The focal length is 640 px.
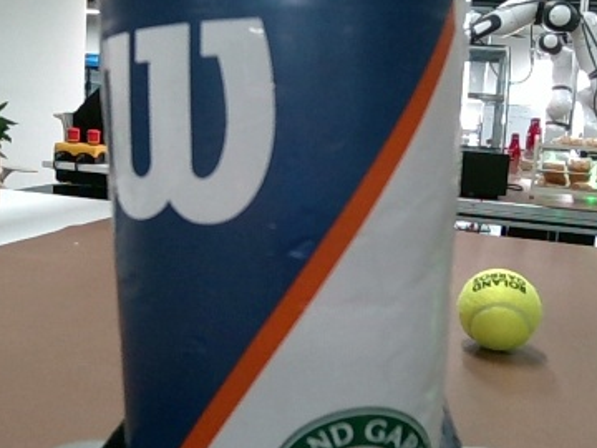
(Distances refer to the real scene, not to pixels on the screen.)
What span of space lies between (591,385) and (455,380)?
10.2 cm

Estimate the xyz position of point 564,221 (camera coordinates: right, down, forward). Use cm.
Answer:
(67.9, -0.6, 160.1)

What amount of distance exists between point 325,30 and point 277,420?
57 mm

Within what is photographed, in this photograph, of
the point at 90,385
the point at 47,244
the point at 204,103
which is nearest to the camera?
the point at 204,103

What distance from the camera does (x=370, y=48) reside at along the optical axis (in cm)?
8.8

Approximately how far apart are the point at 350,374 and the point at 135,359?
3.6 cm

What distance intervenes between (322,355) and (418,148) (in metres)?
0.03

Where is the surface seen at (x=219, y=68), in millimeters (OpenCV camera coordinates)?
(-11, -21, 89)

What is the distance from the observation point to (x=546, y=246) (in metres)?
1.04

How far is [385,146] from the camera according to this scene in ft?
0.30

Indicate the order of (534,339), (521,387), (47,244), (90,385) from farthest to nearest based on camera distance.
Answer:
(47,244) > (534,339) > (521,387) > (90,385)

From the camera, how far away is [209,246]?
3.72 inches

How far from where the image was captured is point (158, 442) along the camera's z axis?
0.347 feet

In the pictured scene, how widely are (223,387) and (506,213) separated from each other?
5.347 ft

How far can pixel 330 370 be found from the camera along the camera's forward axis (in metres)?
0.10

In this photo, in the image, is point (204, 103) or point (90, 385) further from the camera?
point (90, 385)

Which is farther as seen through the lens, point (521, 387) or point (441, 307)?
point (521, 387)

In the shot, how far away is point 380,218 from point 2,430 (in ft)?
1.10

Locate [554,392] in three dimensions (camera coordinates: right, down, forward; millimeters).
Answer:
(182, 120, 452)

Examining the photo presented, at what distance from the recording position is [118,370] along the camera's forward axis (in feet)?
1.47

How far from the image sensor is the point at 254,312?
0.311 ft

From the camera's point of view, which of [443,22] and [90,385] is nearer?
[443,22]

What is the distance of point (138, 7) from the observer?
9.2 centimetres
